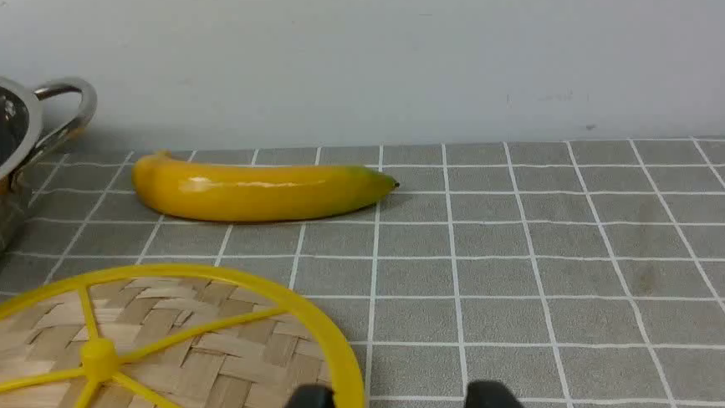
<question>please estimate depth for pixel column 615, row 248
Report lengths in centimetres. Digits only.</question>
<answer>45.9</answer>
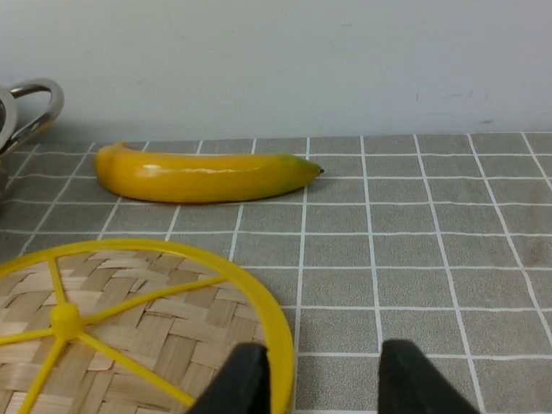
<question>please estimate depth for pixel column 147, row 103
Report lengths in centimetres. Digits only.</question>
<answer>58.1</answer>
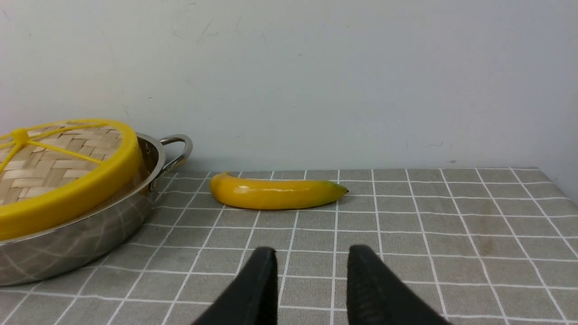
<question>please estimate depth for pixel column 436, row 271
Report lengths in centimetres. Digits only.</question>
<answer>39.3</answer>
